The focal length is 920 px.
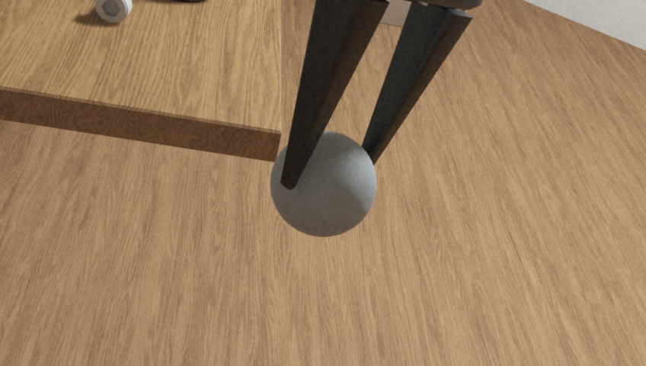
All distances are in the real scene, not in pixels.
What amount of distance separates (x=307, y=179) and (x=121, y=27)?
1.474 feet

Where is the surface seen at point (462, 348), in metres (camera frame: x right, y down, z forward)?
(0.260, 0.310, 1.725)

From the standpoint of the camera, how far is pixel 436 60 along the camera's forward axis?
0.49m

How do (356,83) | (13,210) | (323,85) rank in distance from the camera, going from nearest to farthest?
(323,85) → (13,210) → (356,83)

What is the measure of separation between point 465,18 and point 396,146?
6.172 feet

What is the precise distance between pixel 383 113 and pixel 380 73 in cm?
225.3

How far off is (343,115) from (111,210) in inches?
31.01

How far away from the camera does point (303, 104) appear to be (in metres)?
0.44

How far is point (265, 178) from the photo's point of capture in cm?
209.5

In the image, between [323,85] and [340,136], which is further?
[340,136]

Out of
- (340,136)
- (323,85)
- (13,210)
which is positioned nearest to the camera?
(323,85)

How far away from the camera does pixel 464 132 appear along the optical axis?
8.234 ft

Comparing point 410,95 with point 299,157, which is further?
point 410,95

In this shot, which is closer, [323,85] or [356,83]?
[323,85]

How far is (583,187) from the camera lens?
2376 millimetres

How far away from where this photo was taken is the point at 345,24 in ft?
1.36

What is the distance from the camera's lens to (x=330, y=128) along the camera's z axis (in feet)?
7.77

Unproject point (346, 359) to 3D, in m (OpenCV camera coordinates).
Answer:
(0.043, 0.313, 1.635)

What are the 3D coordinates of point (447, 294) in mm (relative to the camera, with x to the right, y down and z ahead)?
(251, 225, 1861)

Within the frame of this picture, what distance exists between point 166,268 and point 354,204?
132.3cm

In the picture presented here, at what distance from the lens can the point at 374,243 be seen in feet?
6.44

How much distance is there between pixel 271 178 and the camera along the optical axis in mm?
484

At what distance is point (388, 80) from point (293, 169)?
3.15 inches
